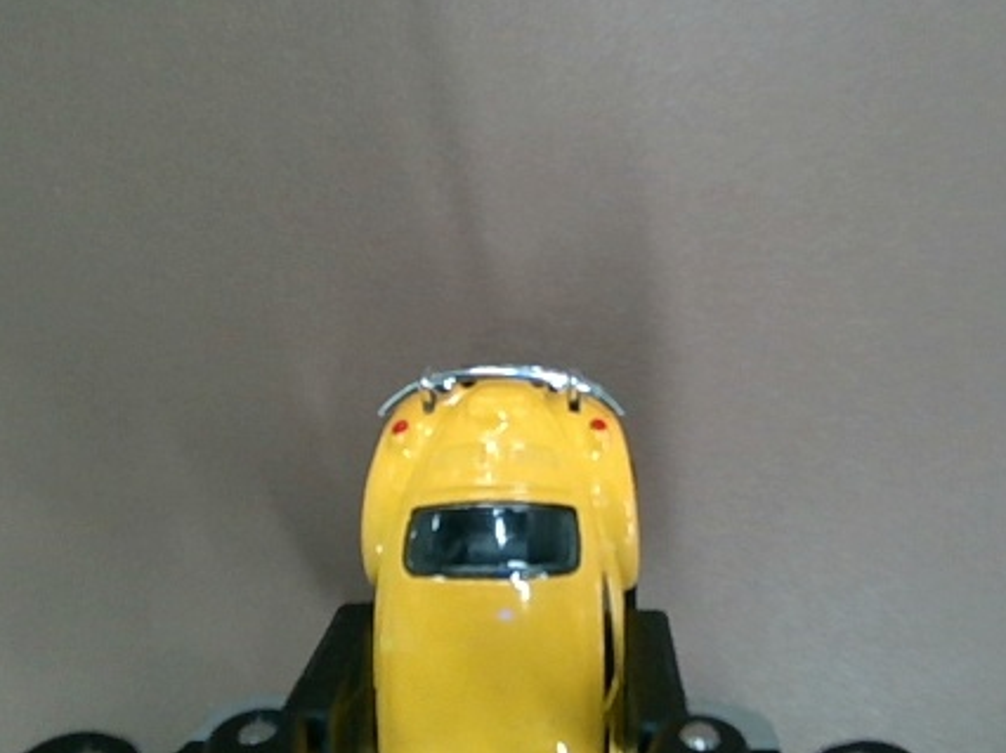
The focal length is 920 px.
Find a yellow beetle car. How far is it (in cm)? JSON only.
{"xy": [501, 548], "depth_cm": 13.5}
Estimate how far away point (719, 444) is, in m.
0.17
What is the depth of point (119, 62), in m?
0.16
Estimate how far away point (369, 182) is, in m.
0.16
